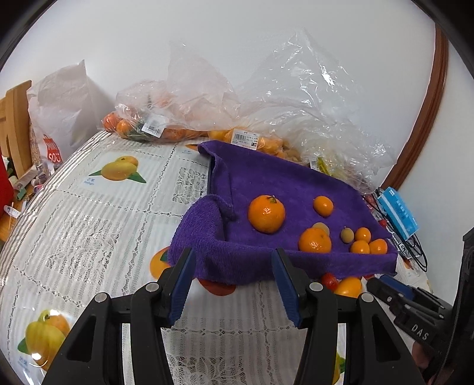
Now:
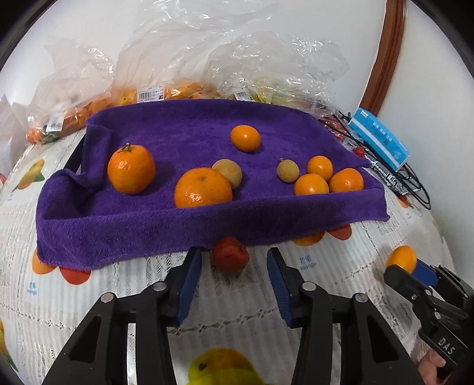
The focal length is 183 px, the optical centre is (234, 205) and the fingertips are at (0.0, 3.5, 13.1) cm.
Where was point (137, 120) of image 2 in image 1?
[242, 164]
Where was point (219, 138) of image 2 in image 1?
[303, 199]
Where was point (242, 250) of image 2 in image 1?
[337, 282]
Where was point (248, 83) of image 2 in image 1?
[322, 156]
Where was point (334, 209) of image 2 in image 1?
[370, 264]
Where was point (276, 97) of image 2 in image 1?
[338, 172]
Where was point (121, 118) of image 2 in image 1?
[229, 156]
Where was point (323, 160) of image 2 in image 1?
[366, 231]
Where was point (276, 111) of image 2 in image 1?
[336, 184]
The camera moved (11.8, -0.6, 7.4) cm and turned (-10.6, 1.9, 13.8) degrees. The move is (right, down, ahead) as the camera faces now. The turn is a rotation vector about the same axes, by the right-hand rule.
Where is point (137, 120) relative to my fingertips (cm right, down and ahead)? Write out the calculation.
Same point in image 1: (242, 164)
Lens distortion: too large to triangulate
Depth by eye ≈ 21.0 cm
Right of the camera ≈ -13.5 cm
Down from the camera ≈ -11.9 cm
Offset = (right, down, depth) - fingertips = (-13.5, -11.9, 21.0) - (0.0, 3.5, 13.1) = (-13.5, -15.4, 7.9) cm
Is that point where the fingertips would close? no
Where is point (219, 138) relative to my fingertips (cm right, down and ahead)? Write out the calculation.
Same point in image 1: (303, 199)
Lens distortion: too large to triangulate
Depth by eye ≈ 22.3 cm
Right of the camera ≈ -1.9 cm
Down from the camera ≈ -8.7 cm
Offset = (right, down, depth) - fingertips = (-1.9, -8.7, 22.3) - (0.0, 3.5, 13.1) = (-1.9, -12.2, 9.2) cm
Is that point where the fingertips would close? no
